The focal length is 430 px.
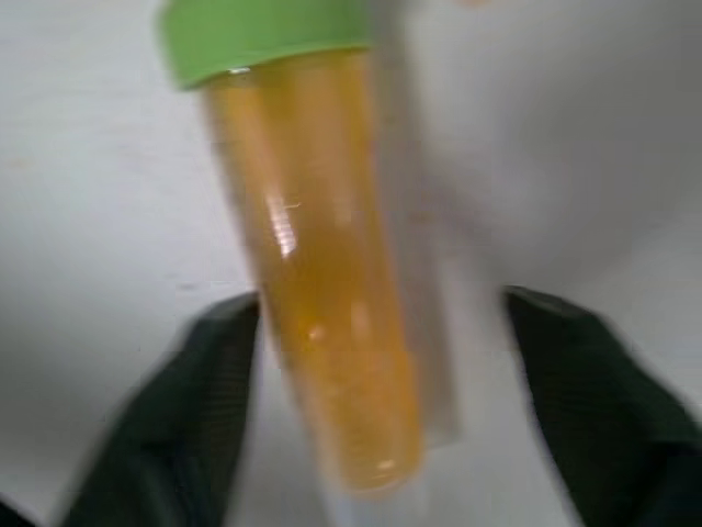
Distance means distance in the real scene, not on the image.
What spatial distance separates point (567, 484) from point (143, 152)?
0.113 m

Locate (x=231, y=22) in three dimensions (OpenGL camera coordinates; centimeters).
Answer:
(-1.7, 3.7, -6.6)

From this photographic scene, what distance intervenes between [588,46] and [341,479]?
0.110 metres

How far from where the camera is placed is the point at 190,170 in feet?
0.338

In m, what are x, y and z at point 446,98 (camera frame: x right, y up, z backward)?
(0.022, 0.035, -0.092)

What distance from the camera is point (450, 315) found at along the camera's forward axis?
112 millimetres

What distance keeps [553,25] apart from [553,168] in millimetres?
28

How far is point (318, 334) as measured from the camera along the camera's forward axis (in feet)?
0.295

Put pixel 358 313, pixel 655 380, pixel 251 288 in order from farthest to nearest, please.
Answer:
pixel 251 288 > pixel 358 313 > pixel 655 380

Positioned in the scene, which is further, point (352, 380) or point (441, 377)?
point (441, 377)

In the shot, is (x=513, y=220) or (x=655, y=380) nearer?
(x=655, y=380)

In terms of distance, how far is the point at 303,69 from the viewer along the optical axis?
70mm

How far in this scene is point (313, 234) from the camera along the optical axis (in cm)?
8.2

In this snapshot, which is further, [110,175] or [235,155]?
[110,175]

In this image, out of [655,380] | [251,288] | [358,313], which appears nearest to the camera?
[655,380]

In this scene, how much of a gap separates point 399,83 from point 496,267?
4.8cm

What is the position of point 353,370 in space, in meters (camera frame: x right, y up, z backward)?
(0.002, -0.023, -0.093)

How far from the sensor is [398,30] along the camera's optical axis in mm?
87

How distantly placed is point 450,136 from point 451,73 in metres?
0.013

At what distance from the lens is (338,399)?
96mm

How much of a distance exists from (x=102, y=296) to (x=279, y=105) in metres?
0.085

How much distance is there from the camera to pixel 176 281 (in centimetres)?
11.7

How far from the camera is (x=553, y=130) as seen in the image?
9.2cm
